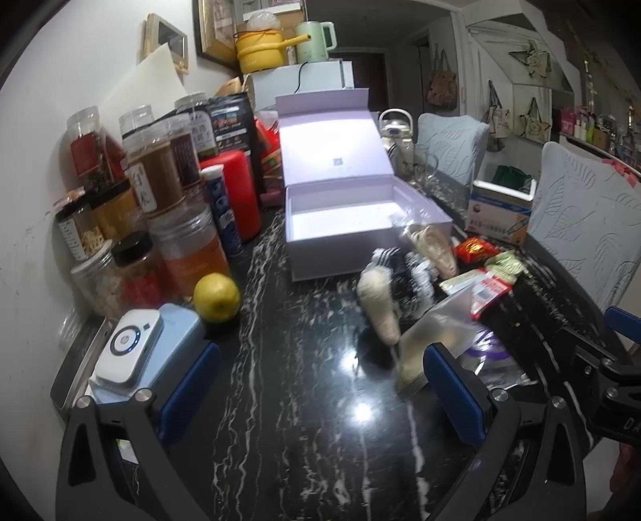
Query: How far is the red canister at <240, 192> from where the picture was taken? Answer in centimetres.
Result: 37.0
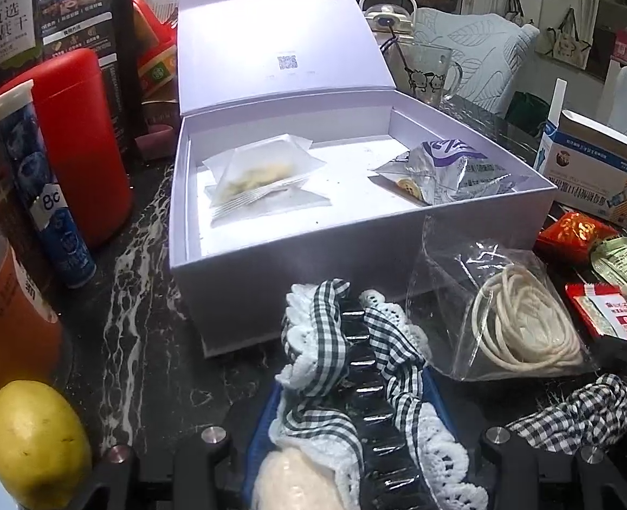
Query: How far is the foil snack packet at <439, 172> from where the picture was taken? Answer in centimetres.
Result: 20.7
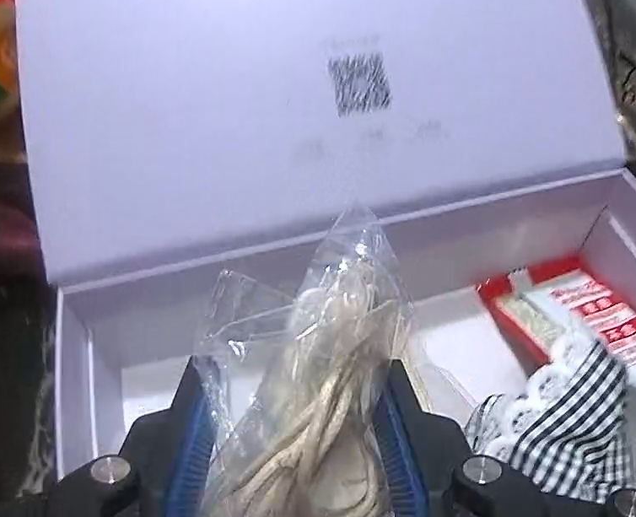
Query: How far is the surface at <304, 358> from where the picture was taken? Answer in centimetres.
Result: 11.2
